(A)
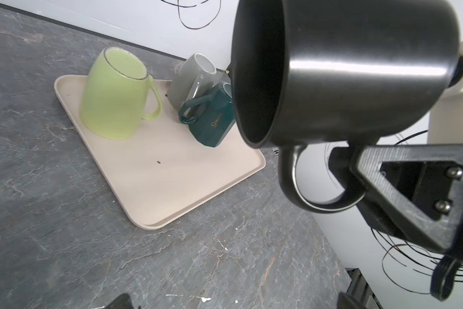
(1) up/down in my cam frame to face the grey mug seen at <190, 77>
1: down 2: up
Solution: 2
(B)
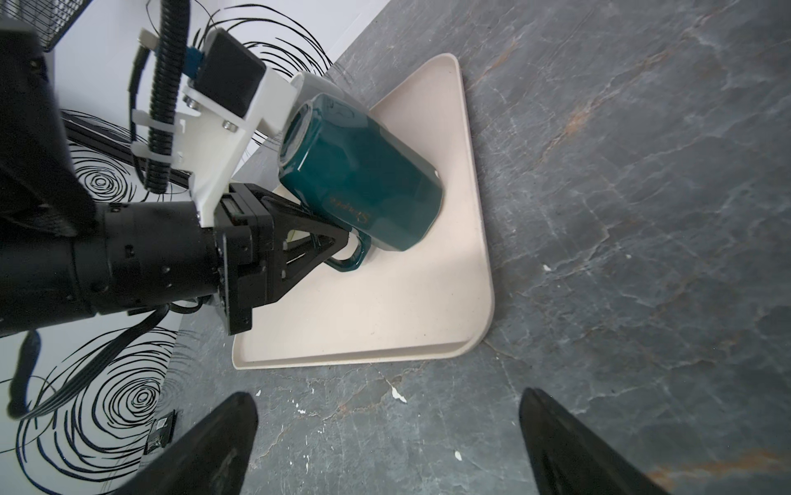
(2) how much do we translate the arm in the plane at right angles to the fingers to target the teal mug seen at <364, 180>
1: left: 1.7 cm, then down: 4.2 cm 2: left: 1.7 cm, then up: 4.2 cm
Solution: 2
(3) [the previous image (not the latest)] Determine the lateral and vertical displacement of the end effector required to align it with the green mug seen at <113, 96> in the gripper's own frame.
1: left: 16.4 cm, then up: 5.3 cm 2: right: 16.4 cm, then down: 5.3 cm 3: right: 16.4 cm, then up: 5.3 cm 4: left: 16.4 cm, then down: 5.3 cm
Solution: 1
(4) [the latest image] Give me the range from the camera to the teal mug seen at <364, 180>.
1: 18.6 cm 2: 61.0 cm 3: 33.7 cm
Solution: 1
